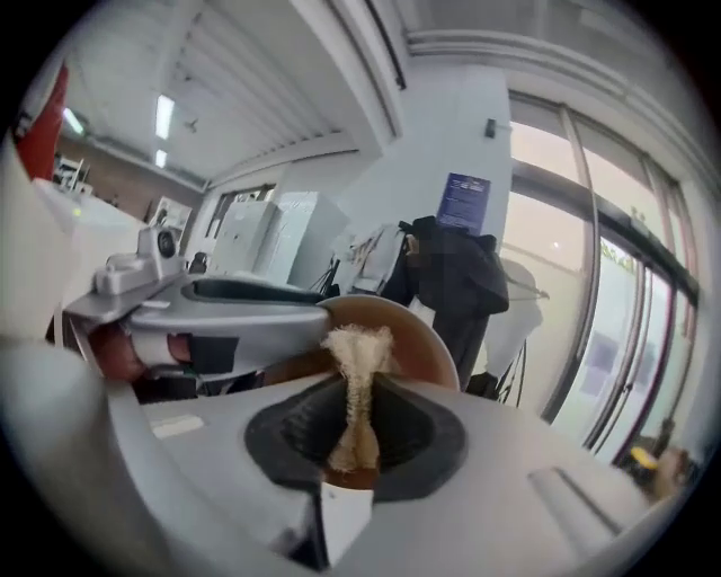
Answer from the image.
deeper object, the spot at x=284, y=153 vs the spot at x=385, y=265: the spot at x=284, y=153
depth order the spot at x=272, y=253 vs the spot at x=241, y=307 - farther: the spot at x=272, y=253
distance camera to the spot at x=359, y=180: 1.338 m
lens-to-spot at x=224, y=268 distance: 1.202 m
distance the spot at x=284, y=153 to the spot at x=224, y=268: 1.786 m
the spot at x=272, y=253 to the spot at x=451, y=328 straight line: 1.194 m
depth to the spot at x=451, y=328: 0.579 m
